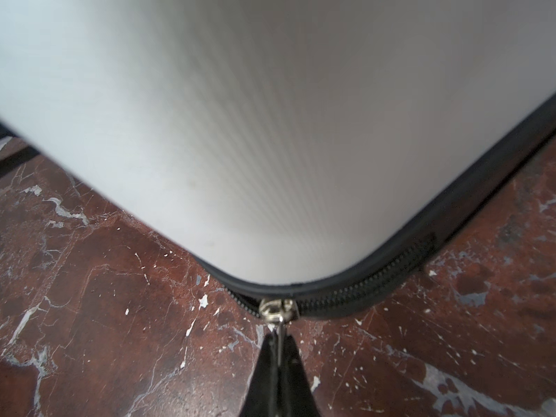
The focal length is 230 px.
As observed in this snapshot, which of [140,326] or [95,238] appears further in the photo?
[95,238]

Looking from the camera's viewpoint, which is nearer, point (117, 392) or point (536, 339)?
point (536, 339)

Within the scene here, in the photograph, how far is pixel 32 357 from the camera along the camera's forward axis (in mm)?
235

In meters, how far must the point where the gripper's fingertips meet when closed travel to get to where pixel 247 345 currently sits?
0.104

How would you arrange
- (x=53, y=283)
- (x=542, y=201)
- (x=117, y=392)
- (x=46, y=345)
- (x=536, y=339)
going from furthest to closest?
(x=53, y=283) → (x=46, y=345) → (x=117, y=392) → (x=542, y=201) → (x=536, y=339)

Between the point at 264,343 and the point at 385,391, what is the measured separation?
11.5cm

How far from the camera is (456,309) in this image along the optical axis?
0.516ft

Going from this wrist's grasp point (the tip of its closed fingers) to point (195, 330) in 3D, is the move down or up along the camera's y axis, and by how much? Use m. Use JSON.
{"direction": "down", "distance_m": 0.047}

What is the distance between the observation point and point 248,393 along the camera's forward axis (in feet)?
0.208

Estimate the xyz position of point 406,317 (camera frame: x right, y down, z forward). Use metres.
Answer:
(0.088, 0.070, 0.163)

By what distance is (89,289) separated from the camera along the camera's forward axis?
25.1cm

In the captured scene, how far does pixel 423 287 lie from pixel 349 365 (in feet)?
0.236

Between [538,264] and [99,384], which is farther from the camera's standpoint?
[99,384]

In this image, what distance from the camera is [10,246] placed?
0.325 meters

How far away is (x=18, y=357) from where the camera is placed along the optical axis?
9.43 inches

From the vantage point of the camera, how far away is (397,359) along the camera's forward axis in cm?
15.4

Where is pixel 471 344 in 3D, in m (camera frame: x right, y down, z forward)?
(0.121, 0.080, 0.148)

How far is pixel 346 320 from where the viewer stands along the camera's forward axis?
172 millimetres

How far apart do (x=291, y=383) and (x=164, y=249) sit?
8.59 inches

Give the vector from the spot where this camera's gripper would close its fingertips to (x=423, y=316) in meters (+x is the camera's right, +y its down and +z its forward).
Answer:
(0.101, 0.018, 0.067)

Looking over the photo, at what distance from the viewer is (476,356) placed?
145 millimetres

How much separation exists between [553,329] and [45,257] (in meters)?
0.484

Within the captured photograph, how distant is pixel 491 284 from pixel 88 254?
0.384m

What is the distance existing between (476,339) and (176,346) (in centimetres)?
21.9

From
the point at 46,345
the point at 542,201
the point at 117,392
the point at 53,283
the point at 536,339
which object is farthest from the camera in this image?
the point at 53,283

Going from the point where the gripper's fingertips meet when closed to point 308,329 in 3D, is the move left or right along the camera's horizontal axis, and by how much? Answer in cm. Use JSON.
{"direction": "right", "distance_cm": 2.5}

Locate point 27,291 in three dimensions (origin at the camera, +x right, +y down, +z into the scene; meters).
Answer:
(-0.301, 0.093, 0.277)
